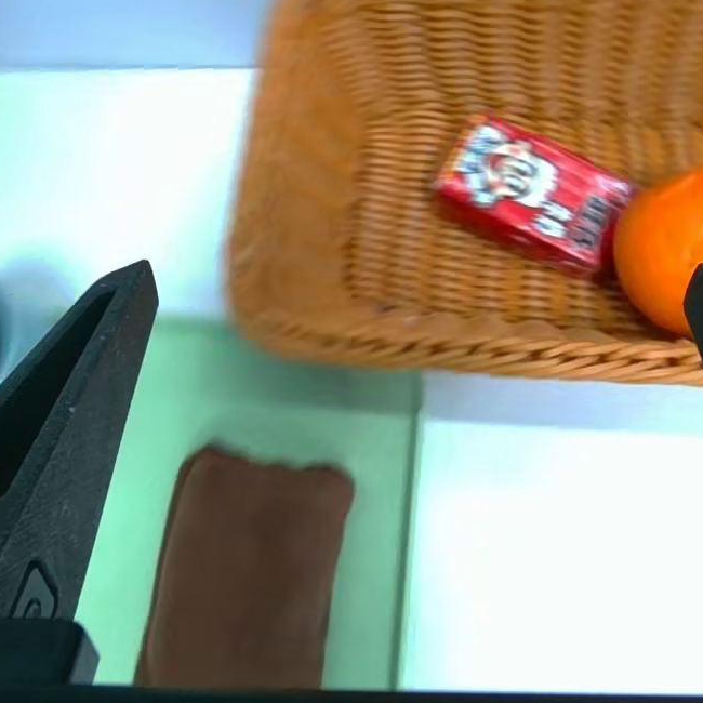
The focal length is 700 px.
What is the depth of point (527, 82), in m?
0.371
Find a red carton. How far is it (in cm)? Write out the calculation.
Location: (521, 190)
Edges: (513, 243), (559, 145)
Apparent span = √((559 - 513)² + (243 - 145)²) = 108 px
True span ≈ 5.4 cm
Distance from the camera = focal length · true span / apparent span = 700 · 5.4 / 108 = 35.0 cm
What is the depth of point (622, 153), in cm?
37.7
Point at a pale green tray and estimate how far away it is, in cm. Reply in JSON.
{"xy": [291, 412], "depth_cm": 36.6}
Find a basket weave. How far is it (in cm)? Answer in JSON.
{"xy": [680, 63], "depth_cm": 34.8}
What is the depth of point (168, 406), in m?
0.376
